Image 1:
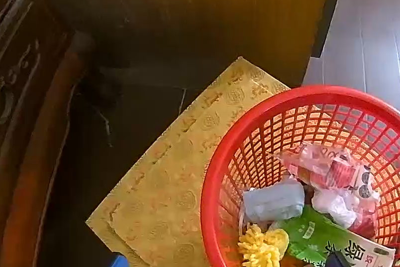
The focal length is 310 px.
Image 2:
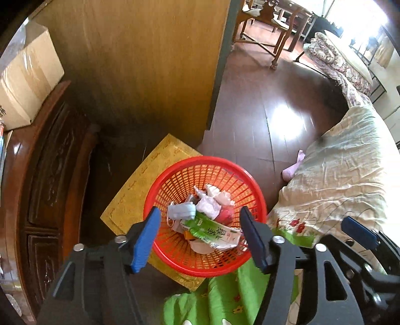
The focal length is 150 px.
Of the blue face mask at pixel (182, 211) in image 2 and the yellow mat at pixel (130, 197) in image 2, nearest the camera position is the blue face mask.
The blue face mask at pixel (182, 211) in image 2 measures 0.036 m across.
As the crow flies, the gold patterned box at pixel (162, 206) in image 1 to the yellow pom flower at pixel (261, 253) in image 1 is 0.190 m.
